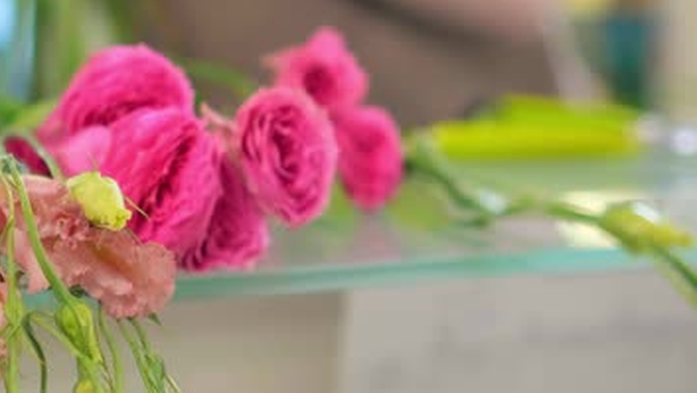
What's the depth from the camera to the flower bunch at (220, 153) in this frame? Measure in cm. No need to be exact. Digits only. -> 74
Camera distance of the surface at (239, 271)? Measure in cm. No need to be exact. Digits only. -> 76
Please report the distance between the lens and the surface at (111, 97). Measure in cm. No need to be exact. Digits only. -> 75
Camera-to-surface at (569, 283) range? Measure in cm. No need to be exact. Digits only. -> 85
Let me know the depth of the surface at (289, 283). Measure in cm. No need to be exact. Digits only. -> 77
